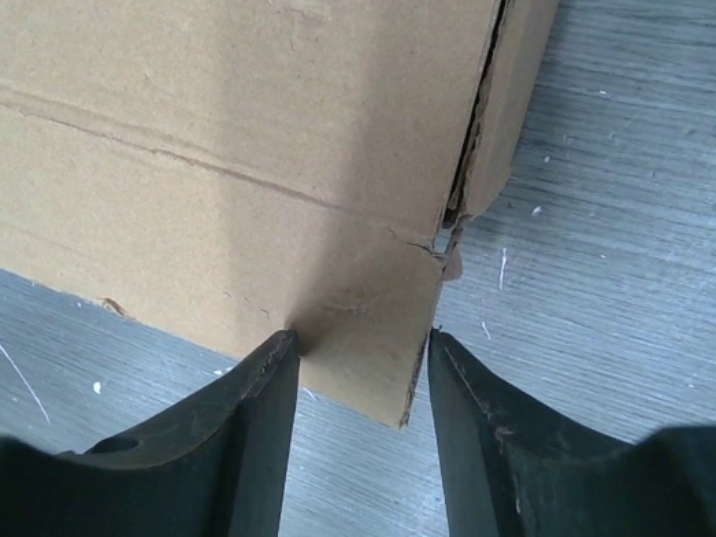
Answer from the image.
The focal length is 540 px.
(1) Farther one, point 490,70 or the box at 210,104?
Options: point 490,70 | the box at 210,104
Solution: the box at 210,104
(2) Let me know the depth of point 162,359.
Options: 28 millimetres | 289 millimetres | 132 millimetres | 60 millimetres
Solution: 289 millimetres
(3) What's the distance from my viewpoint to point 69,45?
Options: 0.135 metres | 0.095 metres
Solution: 0.135 metres
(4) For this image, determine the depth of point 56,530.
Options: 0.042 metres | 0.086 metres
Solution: 0.042 metres
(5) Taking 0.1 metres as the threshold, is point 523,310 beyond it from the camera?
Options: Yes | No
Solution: Yes
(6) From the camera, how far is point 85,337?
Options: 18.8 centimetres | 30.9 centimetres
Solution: 30.9 centimetres
